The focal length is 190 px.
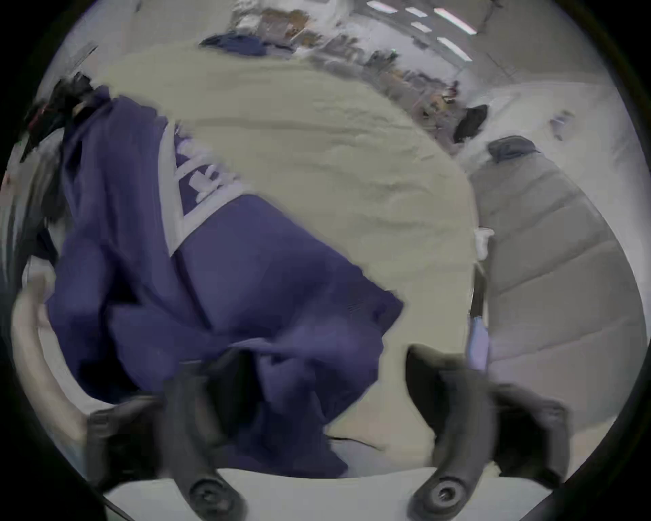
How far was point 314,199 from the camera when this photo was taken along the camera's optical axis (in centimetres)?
22.1

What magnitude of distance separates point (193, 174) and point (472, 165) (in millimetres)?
3295

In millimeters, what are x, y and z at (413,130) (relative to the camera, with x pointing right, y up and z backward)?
(349, 520, -600)

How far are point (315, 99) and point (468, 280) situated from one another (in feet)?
1.688

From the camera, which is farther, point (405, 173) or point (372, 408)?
point (405, 173)

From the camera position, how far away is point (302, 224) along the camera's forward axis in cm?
19.9

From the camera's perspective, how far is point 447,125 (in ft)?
6.277

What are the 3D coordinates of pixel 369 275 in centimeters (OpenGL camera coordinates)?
(5.0, -1.6, -21.4)

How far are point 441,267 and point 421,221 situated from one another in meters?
0.087

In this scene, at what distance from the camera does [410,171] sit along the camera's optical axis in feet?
1.237

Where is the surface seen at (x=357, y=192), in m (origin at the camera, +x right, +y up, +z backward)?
(0.046, 0.097, -0.260)

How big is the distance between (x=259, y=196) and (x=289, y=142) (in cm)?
11.9

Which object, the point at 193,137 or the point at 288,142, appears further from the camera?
the point at 288,142

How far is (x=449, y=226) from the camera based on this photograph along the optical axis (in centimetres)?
36.2

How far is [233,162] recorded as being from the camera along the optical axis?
0.627ft

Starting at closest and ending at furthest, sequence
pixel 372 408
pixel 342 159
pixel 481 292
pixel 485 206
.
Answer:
pixel 372 408, pixel 342 159, pixel 481 292, pixel 485 206

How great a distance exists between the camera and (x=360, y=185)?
0.885 feet

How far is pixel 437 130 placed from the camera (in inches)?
86.21

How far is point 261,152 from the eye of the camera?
0.215 m

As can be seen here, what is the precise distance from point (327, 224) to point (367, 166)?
0.535ft

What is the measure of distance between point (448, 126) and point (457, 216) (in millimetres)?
2713

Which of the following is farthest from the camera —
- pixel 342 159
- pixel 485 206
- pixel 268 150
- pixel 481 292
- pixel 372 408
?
pixel 485 206

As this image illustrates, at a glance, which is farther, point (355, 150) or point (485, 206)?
point (485, 206)
